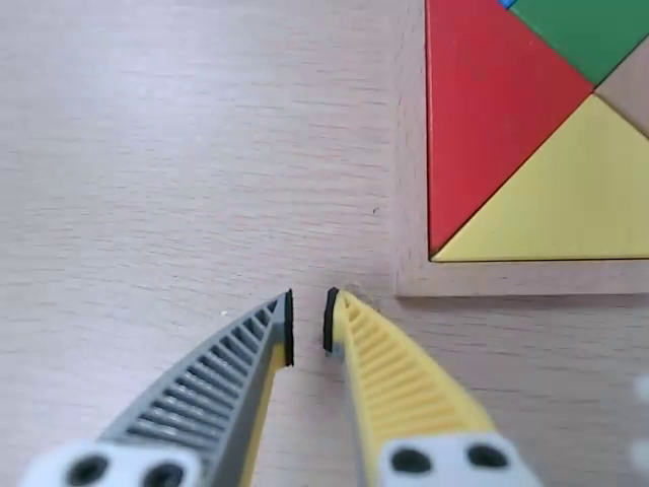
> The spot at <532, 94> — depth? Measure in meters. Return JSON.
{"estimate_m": 0.136}
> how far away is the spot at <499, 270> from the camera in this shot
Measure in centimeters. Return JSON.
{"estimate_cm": 13.3}
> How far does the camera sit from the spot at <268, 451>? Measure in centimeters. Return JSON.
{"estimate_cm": 13.6}
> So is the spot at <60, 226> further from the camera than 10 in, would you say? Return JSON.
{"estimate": false}
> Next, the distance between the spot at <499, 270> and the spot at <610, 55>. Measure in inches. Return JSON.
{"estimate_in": 2.9}
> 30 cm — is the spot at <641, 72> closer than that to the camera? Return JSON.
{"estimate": true}
